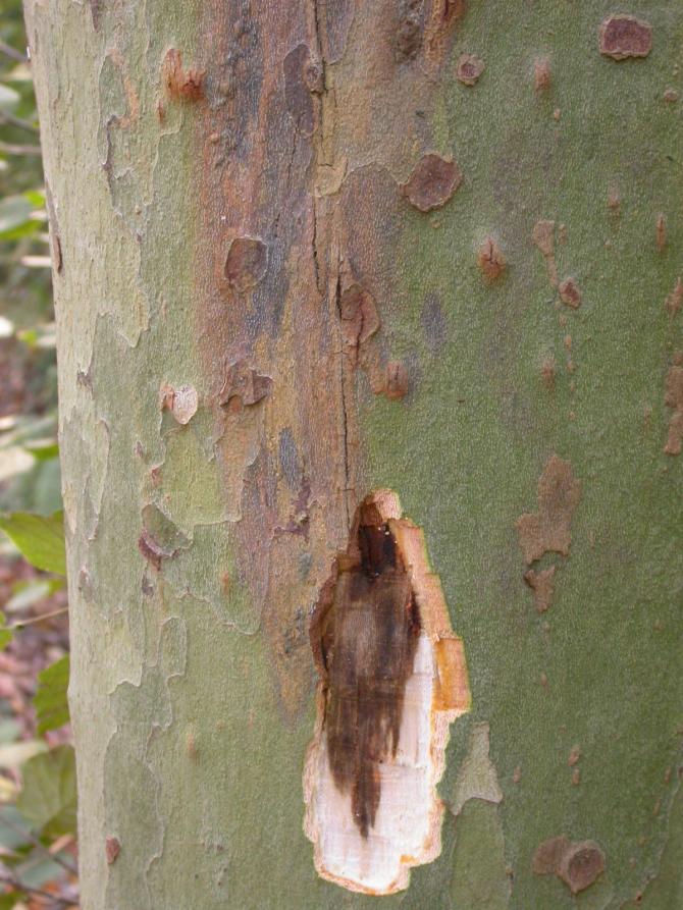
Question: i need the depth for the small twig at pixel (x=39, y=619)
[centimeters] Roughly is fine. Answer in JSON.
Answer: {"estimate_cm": 68}

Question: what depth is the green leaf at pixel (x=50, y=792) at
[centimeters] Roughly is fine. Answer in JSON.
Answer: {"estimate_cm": 71}

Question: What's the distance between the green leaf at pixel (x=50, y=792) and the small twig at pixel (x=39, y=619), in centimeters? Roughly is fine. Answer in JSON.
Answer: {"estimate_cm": 10}

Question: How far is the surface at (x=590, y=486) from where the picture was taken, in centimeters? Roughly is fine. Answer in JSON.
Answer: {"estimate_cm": 41}

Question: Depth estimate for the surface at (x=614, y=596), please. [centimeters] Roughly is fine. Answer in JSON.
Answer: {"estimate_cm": 42}

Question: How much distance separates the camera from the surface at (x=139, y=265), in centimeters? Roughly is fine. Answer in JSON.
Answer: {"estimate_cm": 44}

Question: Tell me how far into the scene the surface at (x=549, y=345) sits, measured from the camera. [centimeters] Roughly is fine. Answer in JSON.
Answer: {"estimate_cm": 41}

